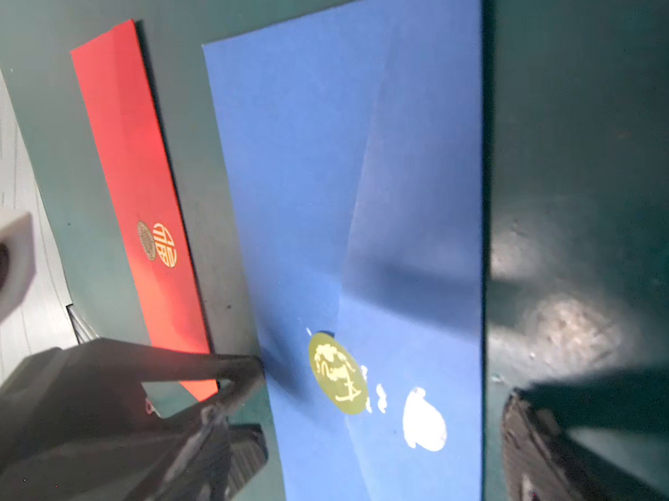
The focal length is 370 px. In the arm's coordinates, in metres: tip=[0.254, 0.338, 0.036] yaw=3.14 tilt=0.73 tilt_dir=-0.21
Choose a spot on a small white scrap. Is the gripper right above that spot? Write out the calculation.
Small white scrap: at (421, 421)
Where the gripper would land: (413, 376)
Gap right in the picture ≈ 0.003 m
Gap up in the picture ≈ -0.014 m
Picture right, in the arm's axes = (cos(yaw), sin(yaw)) = (cos(3.14), sin(3.14)) = (-1.000, 0.002)
Picture up, in the arm's axes = (-sin(yaw), cos(yaw)) = (-0.002, -1.000)
Move = gap right * picture right + gap up * picture up = 0.003 * (-1.000, 0.002) + (-0.014) * (-0.002, -1.000) = (-0.003, 0.014) m
Target = tip + move = (0.254, 0.338) + (-0.003, 0.014) = (0.251, 0.352) m
Distance to move = sqrt((-0.003)^2 + 0.014^2) = 0.014 m
Lined up (within 0.02 m)? 0.014 < 0.02, so yes
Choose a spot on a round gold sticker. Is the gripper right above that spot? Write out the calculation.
Round gold sticker: at (340, 378)
Where the gripper would land: (413, 376)
Gap right in the picture ≈ -0.032 m
Gap up in the picture ≈ -0.018 m
Picture right, in the arm's axes = (cos(yaw), sin(yaw)) = (cos(3.14), sin(3.14)) = (-1.000, 0.002)
Picture up, in the arm's axes = (-sin(yaw), cos(yaw)) = (-0.002, -1.000)
Move = gap right * picture right + gap up * picture up = -0.032 * (-1.000, 0.002) + (-0.018) * (-0.002, -1.000) = (0.032, 0.018) m
Target = tip + move = (0.254, 0.338) + (0.032, 0.018) = (0.286, 0.356) m
Distance to move = sqrt(0.032^2 + 0.018^2) = 0.037 m
Lined up (within 0.02 m)? 0.037 >= 0.02, so no
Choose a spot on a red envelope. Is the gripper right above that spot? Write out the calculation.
Red envelope: at (110, 70)
Where the gripper would land: (413, 376)
Gap right in the picture ≈ -0.198 m
Gap up in the picture ≈ 0.085 m
Picture right, in the arm's axes = (cos(yaw), sin(yaw)) = (cos(3.14), sin(3.14)) = (-1.000, 0.002)
Picture up, in the arm's axes = (-sin(yaw), cos(yaw)) = (-0.002, -1.000)
Move = gap right * picture right + gap up * picture up = -0.198 * (-1.000, 0.002) + 0.085 * (-0.002, -1.000) = (0.198, -0.085) m
Target = tip + move = (0.254, 0.338) + (0.198, -0.085) = (0.452, 0.253) m
Distance to move = sqrt(0.198^2 + (-0.085)^2) = 0.215 m
Lined up (within 0.02 m)? 0.215 >= 0.02, so no
